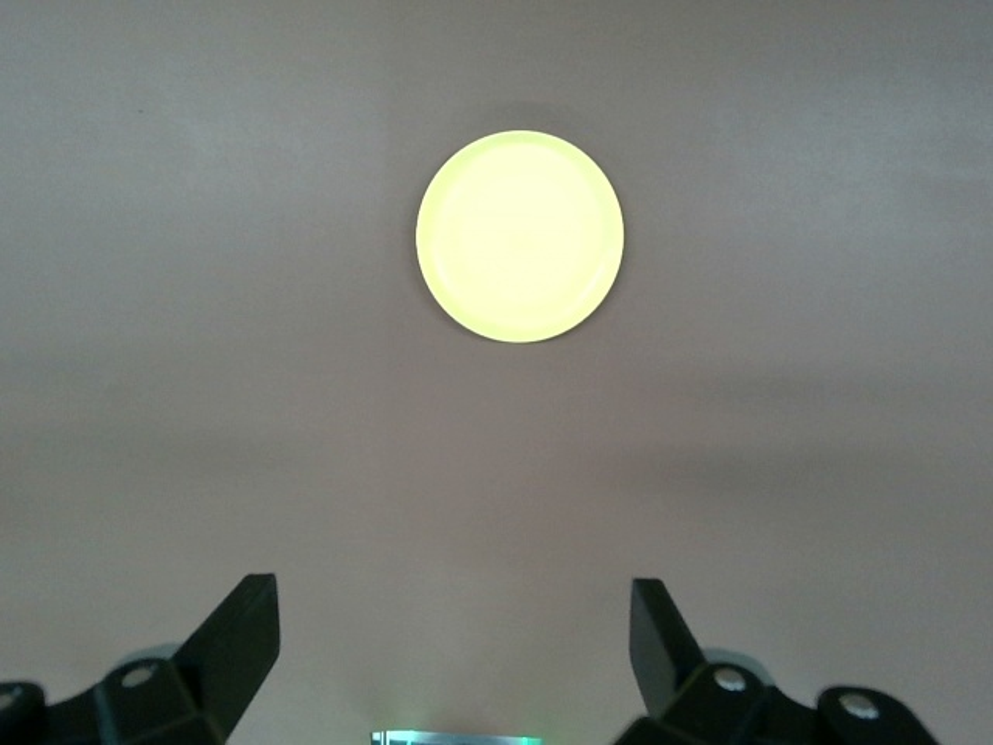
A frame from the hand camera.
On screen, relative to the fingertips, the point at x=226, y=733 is lower.
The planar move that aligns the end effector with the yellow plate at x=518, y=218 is 1.2 inches to the right and 6.1 inches up.
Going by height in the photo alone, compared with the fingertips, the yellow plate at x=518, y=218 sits higher.
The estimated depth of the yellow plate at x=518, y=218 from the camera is 21.3 inches.
